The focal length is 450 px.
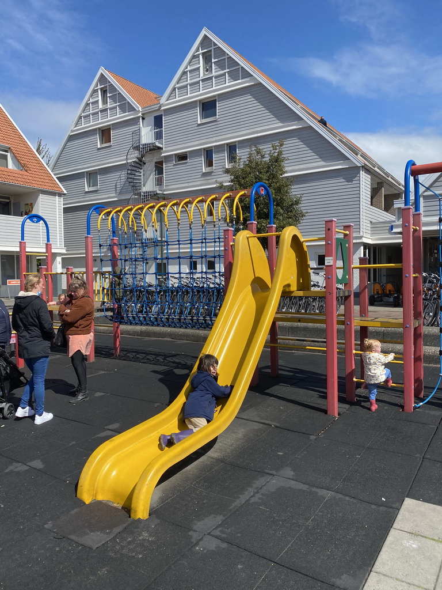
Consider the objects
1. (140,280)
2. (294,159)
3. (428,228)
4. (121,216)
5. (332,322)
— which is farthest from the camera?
(294,159)

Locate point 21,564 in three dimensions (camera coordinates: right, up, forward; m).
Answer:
(-1.25, -1.69, 2.84)

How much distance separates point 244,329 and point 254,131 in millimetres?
18997

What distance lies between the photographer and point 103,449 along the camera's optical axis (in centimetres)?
399

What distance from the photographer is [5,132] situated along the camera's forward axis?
23.5 m

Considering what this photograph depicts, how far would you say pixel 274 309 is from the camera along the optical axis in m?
5.51

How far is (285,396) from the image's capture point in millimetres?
6465

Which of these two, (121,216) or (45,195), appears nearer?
(121,216)

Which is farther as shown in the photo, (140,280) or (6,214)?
(6,214)

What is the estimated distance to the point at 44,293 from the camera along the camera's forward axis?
10.4 m

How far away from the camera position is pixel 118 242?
985cm

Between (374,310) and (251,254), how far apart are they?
9517 millimetres

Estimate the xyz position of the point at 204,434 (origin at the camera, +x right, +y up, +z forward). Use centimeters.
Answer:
(-15, -126, 411)

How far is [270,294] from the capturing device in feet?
18.6

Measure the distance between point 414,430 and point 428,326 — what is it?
6219mm

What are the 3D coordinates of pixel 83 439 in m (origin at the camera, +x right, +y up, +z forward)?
(-1.52, -1.59, 5.00)

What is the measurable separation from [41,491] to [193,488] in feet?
4.20

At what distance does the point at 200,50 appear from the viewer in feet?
81.7

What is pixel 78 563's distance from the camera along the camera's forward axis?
2828mm

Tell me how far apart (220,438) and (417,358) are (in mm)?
3052

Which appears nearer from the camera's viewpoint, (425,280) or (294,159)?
(425,280)

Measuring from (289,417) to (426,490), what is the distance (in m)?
2.06

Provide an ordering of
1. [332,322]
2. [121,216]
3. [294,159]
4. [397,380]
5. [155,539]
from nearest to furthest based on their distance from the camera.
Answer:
[155,539], [332,322], [397,380], [121,216], [294,159]
